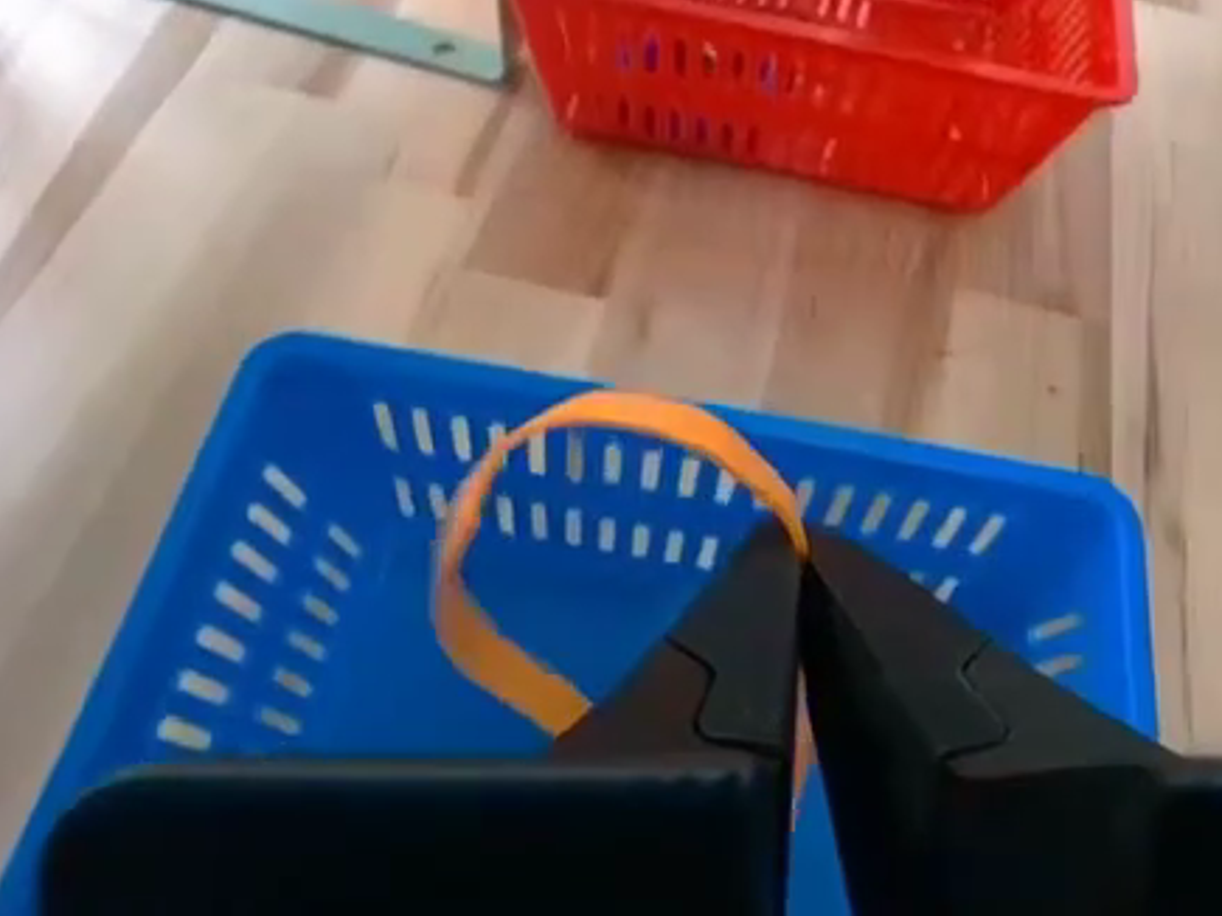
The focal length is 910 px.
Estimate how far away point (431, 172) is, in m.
0.246
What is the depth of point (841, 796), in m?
0.084
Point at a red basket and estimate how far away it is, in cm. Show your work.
Location: (858, 49)
Endpoints: (535, 59), (1133, 59)
Size in the image = 1133 - 535 = 598 px
True size: about 14.4 cm
Distance from the camera = focal length * true size / size in the image = 910 * 14.4 / 598 = 21.9 cm
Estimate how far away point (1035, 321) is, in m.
0.244
